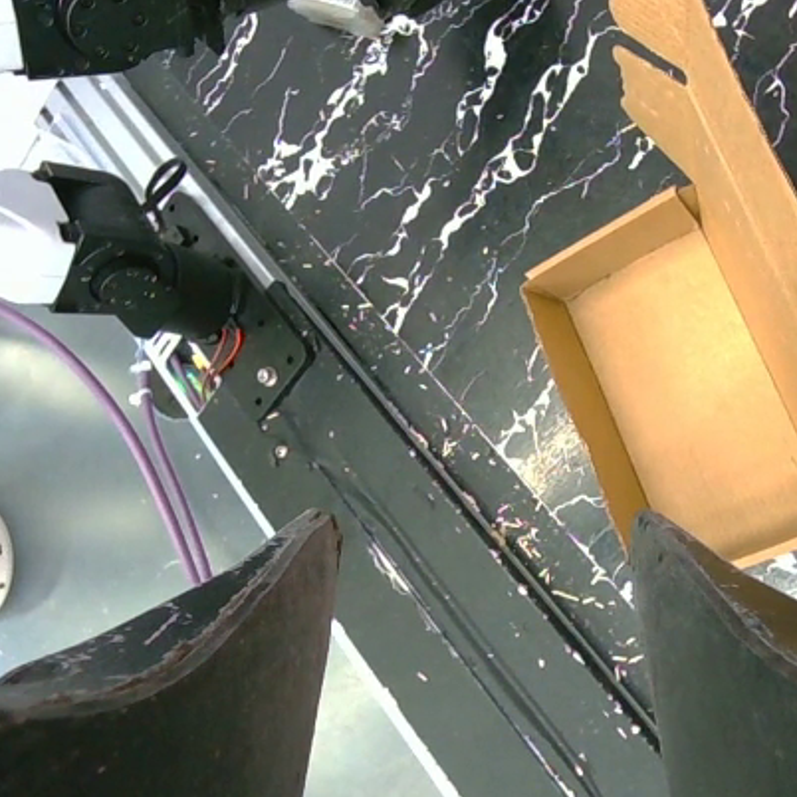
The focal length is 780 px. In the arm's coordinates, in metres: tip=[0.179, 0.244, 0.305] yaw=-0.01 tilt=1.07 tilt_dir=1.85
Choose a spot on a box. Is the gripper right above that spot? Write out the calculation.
Box: pixel (722, 383)
Spot straight below the gripper: (752, 530)
Gap right in the picture ~ -0.011 m
Gap up in the picture ~ 0.078 m
Picture right, in the arm's axes = (cos(yaw), sin(yaw)) = (cos(-0.01), sin(-0.01)) = (1.000, -0.010)
Picture up, in the arm's axes = (-sin(yaw), cos(yaw)) = (0.010, 1.000)
Move = gap right * picture right + gap up * picture up = -0.011 * (1.000, -0.010) + 0.078 * (0.010, 1.000) = (-0.010, 0.078) m
Target = tip + move = (0.179, 0.244) + (-0.010, 0.078) = (0.169, 0.322) m
Distance to move = sqrt((-0.010)**2 + 0.078**2) = 0.079 m
Lined up (within 0.02 m)? 0.079 >= 0.02, so no
